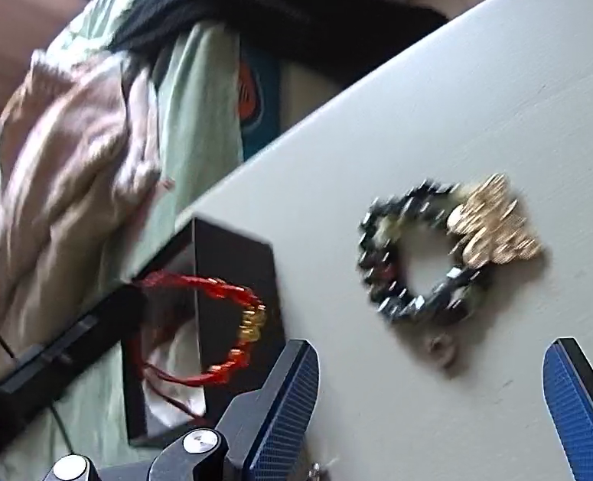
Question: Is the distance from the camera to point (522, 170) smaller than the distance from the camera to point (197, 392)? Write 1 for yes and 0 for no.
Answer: 1

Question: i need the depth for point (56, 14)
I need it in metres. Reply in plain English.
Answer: The depth of point (56, 14) is 1.530 metres.

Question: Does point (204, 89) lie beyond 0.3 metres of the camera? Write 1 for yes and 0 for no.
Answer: 1

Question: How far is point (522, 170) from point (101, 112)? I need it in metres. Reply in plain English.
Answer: Point (101, 112) lies at a distance from point (522, 170) of about 0.549 metres.

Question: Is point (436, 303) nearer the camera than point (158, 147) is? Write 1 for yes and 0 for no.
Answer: 1

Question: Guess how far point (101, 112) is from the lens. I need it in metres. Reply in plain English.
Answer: Point (101, 112) lies at roughly 0.573 metres from the camera.

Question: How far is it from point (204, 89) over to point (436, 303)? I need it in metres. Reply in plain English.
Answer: Point (436, 303) lies at a distance from point (204, 89) of about 0.453 metres.

